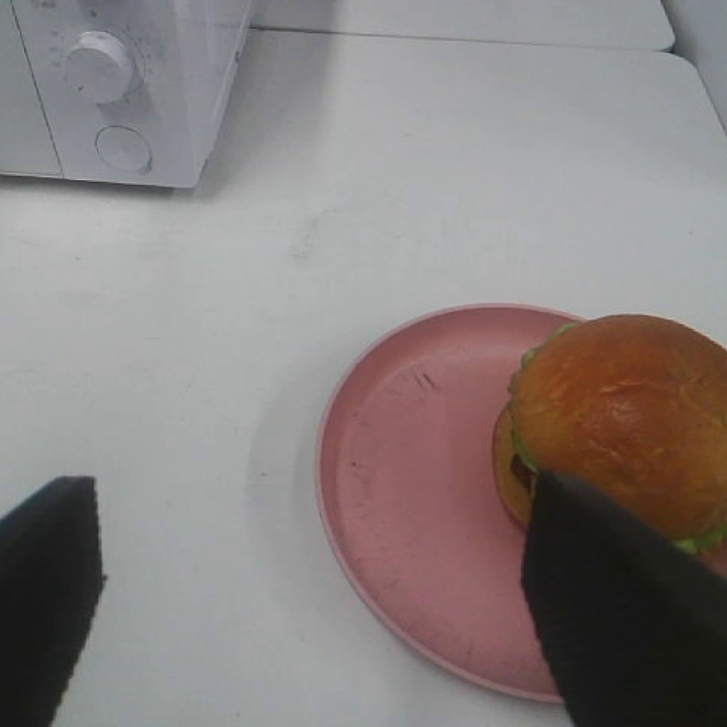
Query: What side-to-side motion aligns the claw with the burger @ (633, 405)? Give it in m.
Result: 0.118 metres right
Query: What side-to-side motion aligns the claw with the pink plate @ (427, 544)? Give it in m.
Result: 0.061 metres right
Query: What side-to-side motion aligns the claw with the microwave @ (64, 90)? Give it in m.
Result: 0.146 metres left
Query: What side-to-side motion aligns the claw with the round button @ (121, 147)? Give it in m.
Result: 0.118 metres left
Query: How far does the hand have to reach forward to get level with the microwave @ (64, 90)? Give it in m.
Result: 0.400 metres
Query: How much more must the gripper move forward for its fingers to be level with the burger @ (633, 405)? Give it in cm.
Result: 14.1 centimetres
